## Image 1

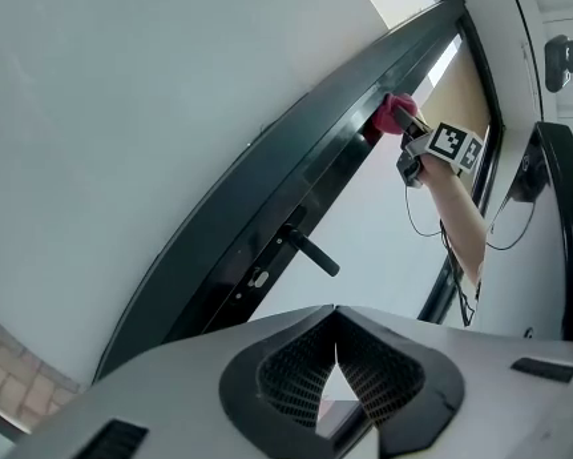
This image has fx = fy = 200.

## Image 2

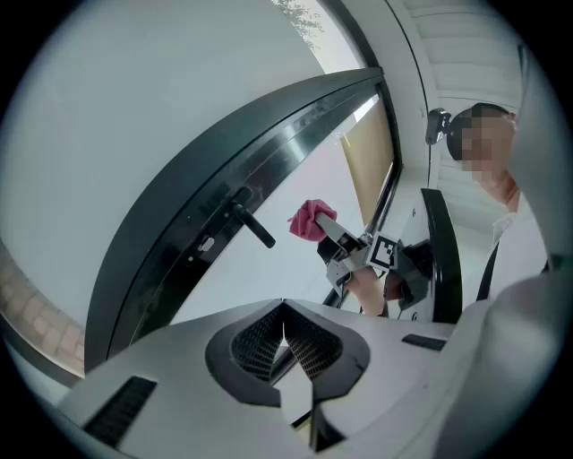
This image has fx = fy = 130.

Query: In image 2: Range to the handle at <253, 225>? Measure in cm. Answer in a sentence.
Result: The scene depth at the handle at <253, 225> is 26.1 centimeters.
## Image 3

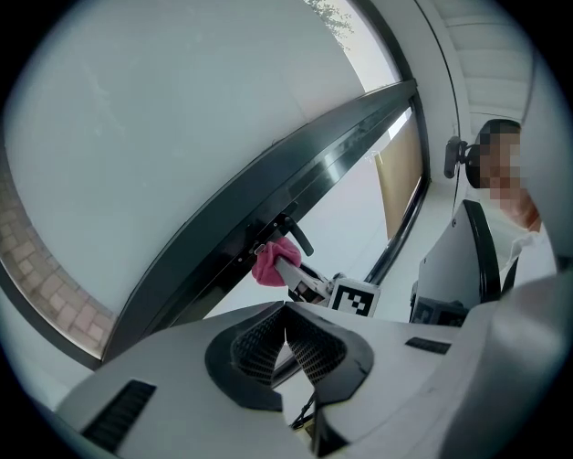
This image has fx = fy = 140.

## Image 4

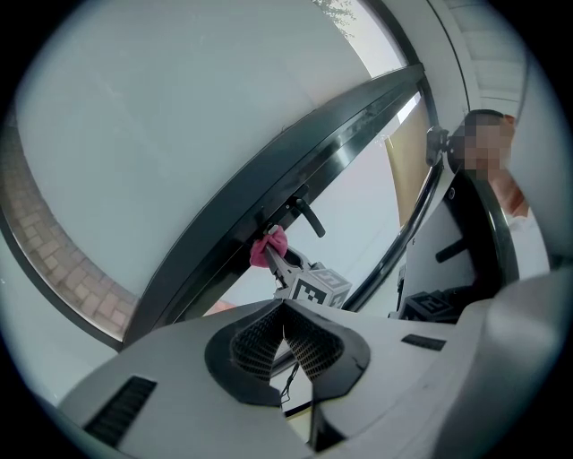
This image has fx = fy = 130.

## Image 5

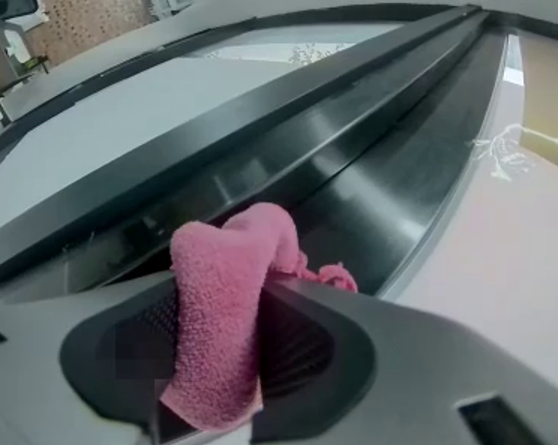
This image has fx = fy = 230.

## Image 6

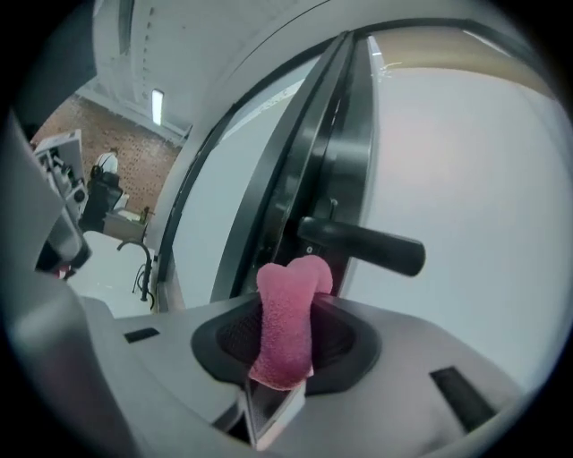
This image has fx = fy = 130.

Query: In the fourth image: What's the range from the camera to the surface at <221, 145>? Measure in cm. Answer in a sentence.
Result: The camera sees the surface at <221, 145> at a depth of 26.1 centimeters.
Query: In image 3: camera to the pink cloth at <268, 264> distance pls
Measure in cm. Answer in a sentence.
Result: The distance between the lens and the pink cloth at <268, 264> is 26.4 centimeters.
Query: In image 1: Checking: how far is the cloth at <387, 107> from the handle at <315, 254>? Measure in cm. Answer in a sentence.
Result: The cloth at <387, 107> and the handle at <315, 254> sit about 34.2 centimeters from each other.
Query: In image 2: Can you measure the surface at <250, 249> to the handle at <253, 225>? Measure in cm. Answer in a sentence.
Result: The real-world distance between the surface at <250, 249> and the handle at <253, 225> is approximately 13.3 centimeters.
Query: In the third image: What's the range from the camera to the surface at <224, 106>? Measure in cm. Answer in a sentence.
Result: Relative to the camera, the surface at <224, 106> sits at a depth of 22.3 centimeters.
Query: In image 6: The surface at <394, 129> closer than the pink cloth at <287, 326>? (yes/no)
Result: No
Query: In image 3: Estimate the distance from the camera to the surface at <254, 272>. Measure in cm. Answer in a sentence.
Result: From where the picture was taken, the surface at <254, 272> is about 27.7 centimeters away.
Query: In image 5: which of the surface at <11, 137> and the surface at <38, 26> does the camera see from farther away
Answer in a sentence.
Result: Depth comparison of the surface at <11, 137> and the surface at <38, 26>: the farther is the surface at <38, 26>.
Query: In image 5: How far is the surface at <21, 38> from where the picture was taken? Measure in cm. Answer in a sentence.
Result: Along the camera's viewing axis, the surface at <21, 38> is 68.6 centimeters out.
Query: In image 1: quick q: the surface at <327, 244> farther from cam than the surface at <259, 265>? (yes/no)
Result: Yes
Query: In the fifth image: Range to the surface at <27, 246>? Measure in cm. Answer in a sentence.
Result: Measured from the camera, the surface at <27, 246> is 10.8 centimeters away.
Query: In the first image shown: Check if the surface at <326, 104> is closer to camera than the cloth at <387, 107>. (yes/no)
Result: Yes
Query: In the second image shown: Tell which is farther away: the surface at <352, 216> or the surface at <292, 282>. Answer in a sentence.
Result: Comparing the surface at <352, 216> with the surface at <292, 282>, the object at greater depth is the surface at <352, 216>.
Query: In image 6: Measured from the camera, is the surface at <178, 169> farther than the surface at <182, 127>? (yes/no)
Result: No
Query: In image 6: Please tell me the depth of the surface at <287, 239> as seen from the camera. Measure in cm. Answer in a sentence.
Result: The camera is separated from the surface at <287, 239> by 18.9 centimeters.
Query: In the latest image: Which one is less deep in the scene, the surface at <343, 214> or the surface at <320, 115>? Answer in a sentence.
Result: When the surface at <343, 214> and the surface at <320, 115> are compared by distance to the camera, the closer is the surface at <343, 214>.
